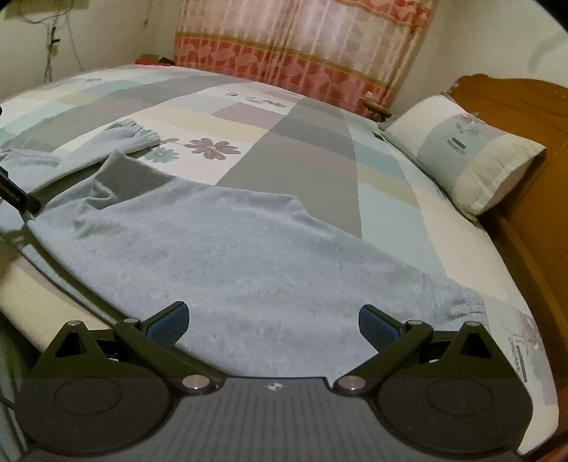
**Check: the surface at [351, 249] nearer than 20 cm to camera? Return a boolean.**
false

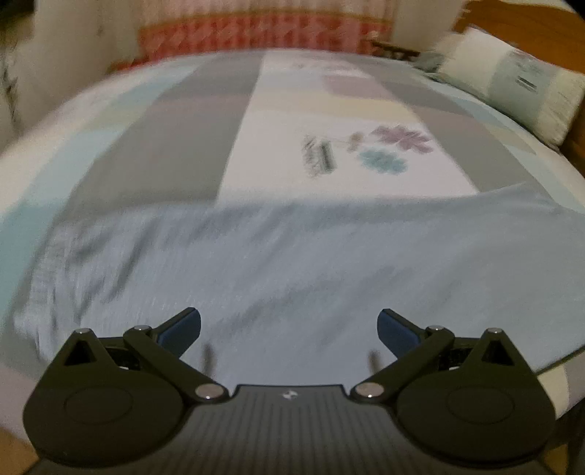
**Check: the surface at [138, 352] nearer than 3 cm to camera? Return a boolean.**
false

